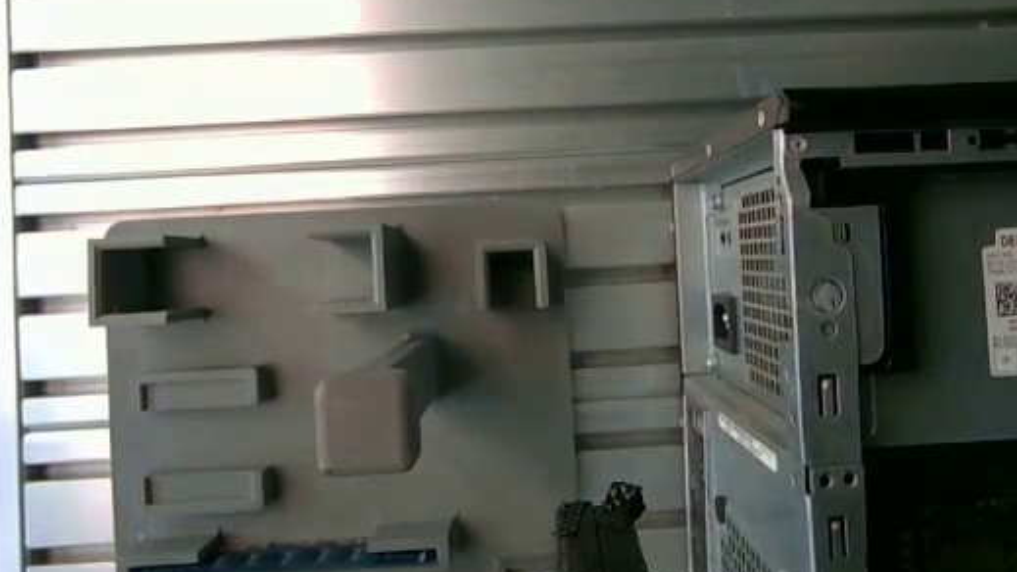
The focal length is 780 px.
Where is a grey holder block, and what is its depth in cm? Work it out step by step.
Position in the image: (367, 410)
Edges: (375, 363), (381, 473)
Size in pixels = √((381 − 375)² + (473 − 363)²) = 110 px
Actual size ≈ 3.2 cm
Depth = focal length × actual size ÷ size in pixels = 780 × 3.2 ÷ 110 = 22.7 cm
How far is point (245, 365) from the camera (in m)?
0.365
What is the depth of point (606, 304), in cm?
37.8
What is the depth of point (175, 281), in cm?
36.7
